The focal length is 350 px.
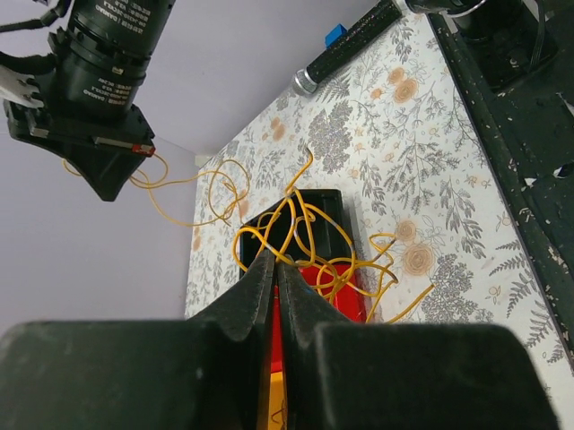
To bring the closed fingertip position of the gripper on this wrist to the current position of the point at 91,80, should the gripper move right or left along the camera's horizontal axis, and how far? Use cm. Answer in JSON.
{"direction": "left", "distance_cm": 13.3}

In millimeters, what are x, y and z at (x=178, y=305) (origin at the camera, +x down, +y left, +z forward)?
(209, 243, 843)

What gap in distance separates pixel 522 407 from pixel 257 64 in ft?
2.782

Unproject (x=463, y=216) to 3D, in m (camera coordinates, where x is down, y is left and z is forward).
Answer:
(-0.002, -0.208, 0.397)

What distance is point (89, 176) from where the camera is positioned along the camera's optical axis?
31.2cm

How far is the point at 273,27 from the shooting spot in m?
0.718

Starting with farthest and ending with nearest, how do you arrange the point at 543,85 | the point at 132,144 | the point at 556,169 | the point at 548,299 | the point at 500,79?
1. the point at 500,79
2. the point at 543,85
3. the point at 556,169
4. the point at 548,299
5. the point at 132,144

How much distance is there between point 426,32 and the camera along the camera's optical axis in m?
0.525

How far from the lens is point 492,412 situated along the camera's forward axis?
0.029m

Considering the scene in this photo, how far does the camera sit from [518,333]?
12.70 inches

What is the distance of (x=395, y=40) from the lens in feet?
1.870

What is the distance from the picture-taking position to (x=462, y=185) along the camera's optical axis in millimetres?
409

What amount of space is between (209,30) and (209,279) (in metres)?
0.532

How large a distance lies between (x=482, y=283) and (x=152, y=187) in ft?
2.579

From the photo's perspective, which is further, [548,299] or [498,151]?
[498,151]

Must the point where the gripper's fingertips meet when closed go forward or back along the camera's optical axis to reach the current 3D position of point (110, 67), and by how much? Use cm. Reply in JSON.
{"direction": "forward", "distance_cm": 9.7}

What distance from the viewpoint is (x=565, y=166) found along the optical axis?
0.334m

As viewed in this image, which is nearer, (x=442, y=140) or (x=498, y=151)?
(x=498, y=151)

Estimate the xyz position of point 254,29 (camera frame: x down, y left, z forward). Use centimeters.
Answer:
(-39.0, 5.3, 72.0)

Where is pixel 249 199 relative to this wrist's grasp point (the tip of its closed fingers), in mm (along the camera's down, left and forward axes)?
(-59, 64, 619)

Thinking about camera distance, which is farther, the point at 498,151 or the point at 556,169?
the point at 498,151

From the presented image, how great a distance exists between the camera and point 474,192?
0.395 m

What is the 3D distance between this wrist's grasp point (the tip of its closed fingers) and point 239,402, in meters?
0.099

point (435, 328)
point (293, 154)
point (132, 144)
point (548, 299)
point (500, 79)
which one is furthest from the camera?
point (293, 154)

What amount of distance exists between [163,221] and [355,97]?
57.3 cm

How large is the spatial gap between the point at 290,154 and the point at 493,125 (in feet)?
1.231

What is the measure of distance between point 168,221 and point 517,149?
2.552 feet
